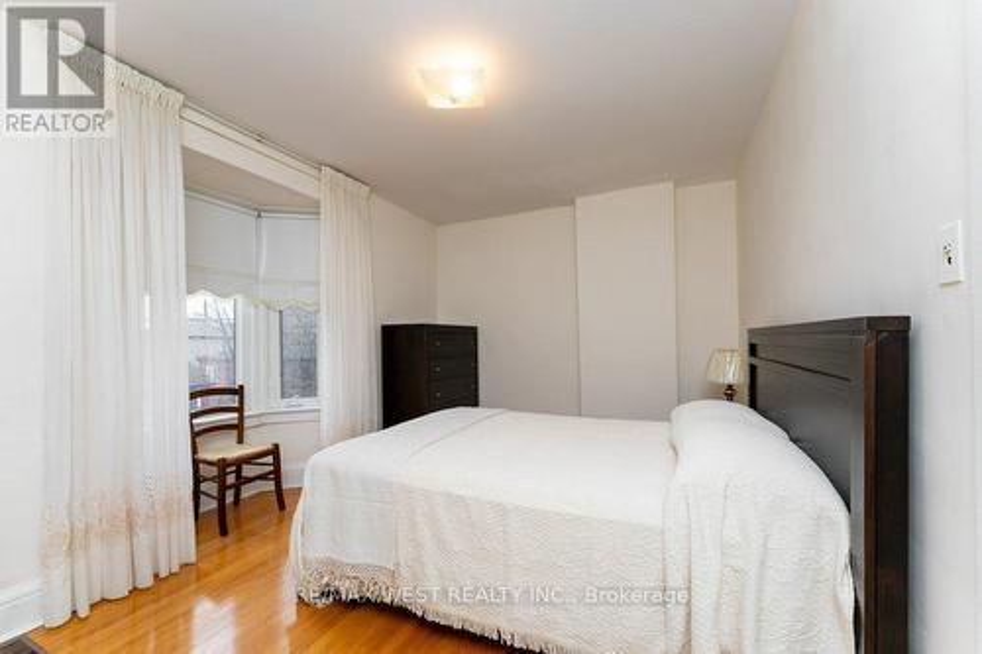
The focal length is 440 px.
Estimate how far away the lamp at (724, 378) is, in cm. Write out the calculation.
Edge pixels: (731, 348), (726, 400)
Actual size: about 37.3 cm
Apparent size = sqrt((731 - 726)^2 + (400 - 348)^2) = 52 px
Distance = focal length * actual size / apparent size = 440 * 37.3 / 52 = 315.6 cm
